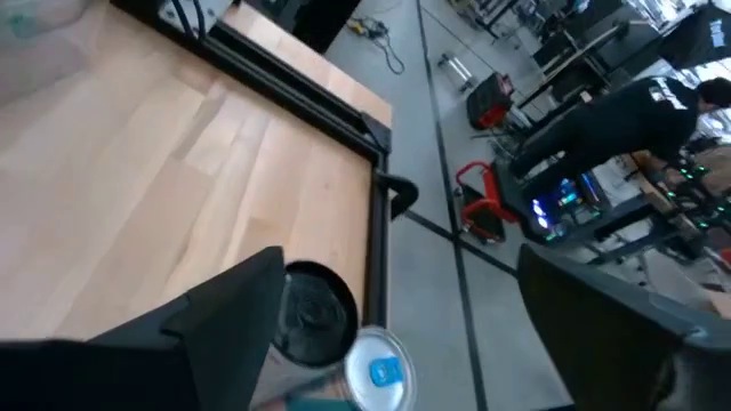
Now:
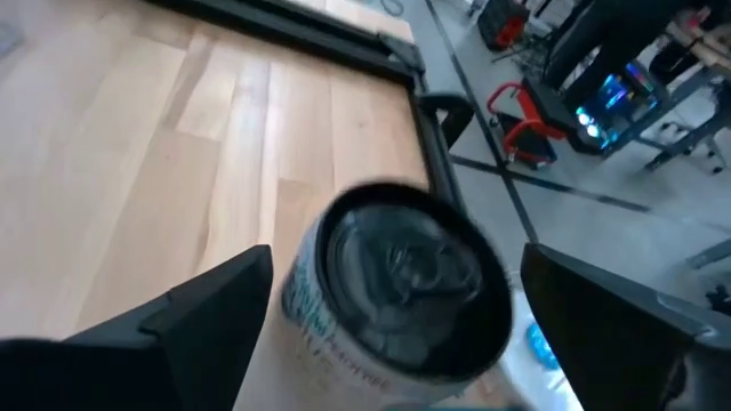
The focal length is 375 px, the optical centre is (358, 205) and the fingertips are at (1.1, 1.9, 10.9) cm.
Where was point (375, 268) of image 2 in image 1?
[290, 308]
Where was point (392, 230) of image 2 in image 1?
[307, 290]
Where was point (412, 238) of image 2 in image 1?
[316, 297]
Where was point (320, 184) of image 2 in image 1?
[281, 227]
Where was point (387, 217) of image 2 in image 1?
[307, 283]
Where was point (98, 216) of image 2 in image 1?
[107, 222]
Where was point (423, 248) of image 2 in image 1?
[317, 304]
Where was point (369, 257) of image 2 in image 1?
[289, 302]
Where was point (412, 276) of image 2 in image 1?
[306, 315]
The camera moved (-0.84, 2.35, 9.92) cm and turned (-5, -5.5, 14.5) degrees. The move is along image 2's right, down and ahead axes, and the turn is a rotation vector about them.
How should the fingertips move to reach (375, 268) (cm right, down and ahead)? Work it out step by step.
In image 1: (290, 308)
Lens distortion: small
Without the rotation = (290, 308) rotated by (5, 5.5, -14.5) degrees = (350, 282)
Disparity in x = 350 − 375 = -25 px
Pixels from centre = 350 − 358 = -8 px
Depth = (focal length × move right − pixels from centre × move ahead) ÷ disparity = (375 × (-0.84) − (-8) × 9.92) ÷ (-25) = (-315 − (-79.36)) ÷ (-25) = -235.64 ÷ (-25) = 9.4 cm
Right of the camera = (x − centre x) × depth ÷ focal length = (375 − 358) × 9.4 ÷ 375 = 0.4 cm
Down from the camera = (y − centre y) × depth ÷ focal length = (268 − 205) × 9.4 ÷ 375 = 1.6 cm
Offset = (right, down, depth) − fingertips = (0.4, 1.6, 9.4) − (1.1, 1.9, 10.9) = (-0.7, -0.3, -1.5) cm
Between the fingers? yes
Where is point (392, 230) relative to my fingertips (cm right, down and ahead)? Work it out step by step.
In image 1: (307, 290)
Lens distortion: small
Without the rotation = (307, 290) rotated by (5, 5.5, -14.5) degrees = (362, 261)
Disparity in y = 261 − 230 = 31 px
Pixels from centre = 261 − 205 = 56 px
Depth = (focal length × move down − pixels from centre × move ahead) ÷ disparity = (375 × 2.35 − 56 × 9.92) ÷ 31 = (881.25 − 555.52) ÷ 31 = 325.73 ÷ 31 = 10.5 cm
Right of the camera = (x − centre x) × depth ÷ focal length = (392 − 358) × 10.5 ÷ 375 = 1.0 cm
Down from the camera = (y − centre y) × depth ÷ focal length = (230 − 205) × 10.5 ÷ 375 = 0.7 cm
Offset = (right, down, depth) − fingertips = (1.0, 0.7, 10.5) − (1.1, 1.9, 10.9) = (-0.1, -1.2, -0.4) cm
Between the fingers? maybe
